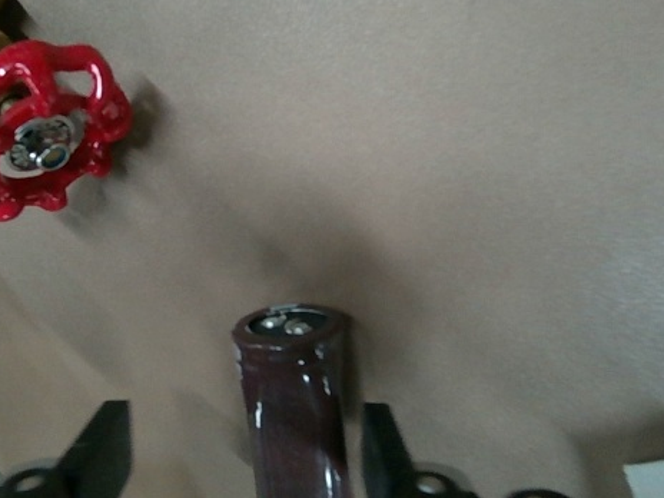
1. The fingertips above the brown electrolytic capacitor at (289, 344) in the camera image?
No.
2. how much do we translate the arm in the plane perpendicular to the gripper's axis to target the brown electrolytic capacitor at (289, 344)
13 mm right and 37 mm up should do it.
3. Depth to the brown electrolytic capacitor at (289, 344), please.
140 mm or so.
